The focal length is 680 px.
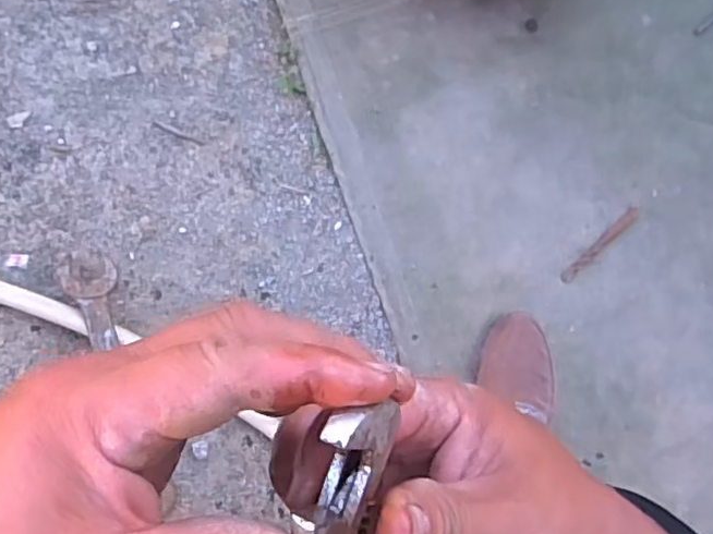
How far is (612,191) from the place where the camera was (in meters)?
0.853

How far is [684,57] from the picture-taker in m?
0.920

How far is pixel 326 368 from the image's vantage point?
0.570 feet

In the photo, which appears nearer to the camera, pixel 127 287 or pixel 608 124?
pixel 127 287

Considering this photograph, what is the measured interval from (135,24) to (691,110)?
0.683m

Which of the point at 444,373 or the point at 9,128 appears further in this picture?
the point at 444,373

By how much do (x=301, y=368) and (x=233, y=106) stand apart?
0.625m

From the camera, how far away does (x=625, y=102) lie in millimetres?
872

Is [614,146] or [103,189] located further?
[614,146]

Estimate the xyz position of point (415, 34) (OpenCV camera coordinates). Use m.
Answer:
(0.063, -0.258, 0.799)

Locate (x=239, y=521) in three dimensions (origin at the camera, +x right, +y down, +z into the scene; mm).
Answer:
(-32, 69, 176)

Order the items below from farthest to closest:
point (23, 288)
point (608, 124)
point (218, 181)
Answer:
1. point (608, 124)
2. point (218, 181)
3. point (23, 288)

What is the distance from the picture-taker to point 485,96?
823mm

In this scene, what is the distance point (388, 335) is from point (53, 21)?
18.96 inches

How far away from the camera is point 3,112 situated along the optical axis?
669mm

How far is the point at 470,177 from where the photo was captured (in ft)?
2.645

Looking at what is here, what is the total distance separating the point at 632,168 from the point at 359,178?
346mm

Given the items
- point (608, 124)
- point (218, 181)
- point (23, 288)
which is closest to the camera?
point (23, 288)

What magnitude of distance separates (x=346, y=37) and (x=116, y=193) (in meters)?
0.310

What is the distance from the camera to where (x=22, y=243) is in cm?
66.4

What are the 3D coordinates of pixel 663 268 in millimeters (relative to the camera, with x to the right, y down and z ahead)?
(377, 6, 884)

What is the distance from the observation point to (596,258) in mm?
856

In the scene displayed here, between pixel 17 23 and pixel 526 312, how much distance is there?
621 millimetres
